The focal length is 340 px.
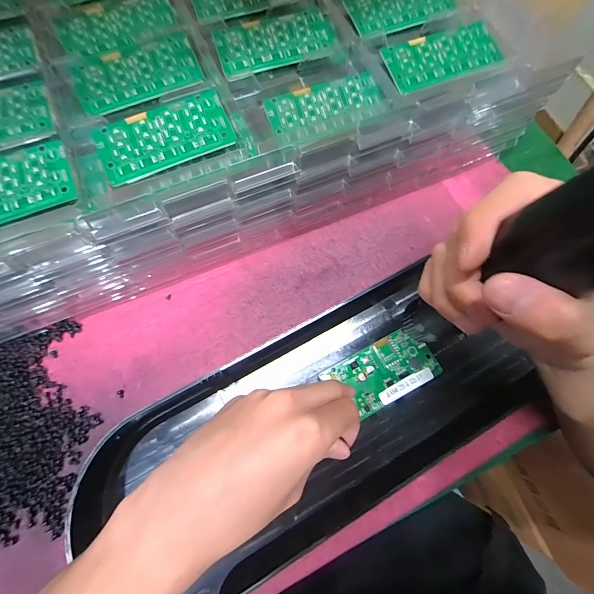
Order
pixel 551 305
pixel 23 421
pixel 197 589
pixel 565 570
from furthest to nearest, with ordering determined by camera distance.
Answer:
pixel 565 570
pixel 23 421
pixel 197 589
pixel 551 305

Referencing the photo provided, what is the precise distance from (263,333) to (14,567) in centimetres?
23.9

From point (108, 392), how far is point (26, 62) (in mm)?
271

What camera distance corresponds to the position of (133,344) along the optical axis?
0.292 m

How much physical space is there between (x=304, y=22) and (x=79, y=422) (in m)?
0.379

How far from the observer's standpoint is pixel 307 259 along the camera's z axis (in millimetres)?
323

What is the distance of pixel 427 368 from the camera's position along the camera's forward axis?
28.4cm

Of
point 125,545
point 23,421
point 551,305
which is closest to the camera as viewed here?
point 551,305

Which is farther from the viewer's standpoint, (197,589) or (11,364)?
(11,364)

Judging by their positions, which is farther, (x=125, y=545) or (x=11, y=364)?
(x=11, y=364)

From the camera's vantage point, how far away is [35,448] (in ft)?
0.856

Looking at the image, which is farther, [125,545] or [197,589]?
[197,589]

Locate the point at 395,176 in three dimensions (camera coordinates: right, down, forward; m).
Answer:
(0.094, -0.115, 0.323)

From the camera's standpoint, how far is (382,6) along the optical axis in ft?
0.990

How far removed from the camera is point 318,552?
0.820 ft

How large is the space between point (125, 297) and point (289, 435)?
8.30 inches

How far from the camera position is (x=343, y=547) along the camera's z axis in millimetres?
250

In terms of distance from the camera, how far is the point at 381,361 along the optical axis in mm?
285

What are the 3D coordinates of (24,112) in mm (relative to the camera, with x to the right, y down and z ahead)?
(-201, -136, 250)

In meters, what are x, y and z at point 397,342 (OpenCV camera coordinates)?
(0.086, 0.039, 0.290)

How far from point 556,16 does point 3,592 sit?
1869 millimetres

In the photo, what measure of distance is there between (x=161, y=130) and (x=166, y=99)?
0.028 m

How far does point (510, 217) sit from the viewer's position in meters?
0.134
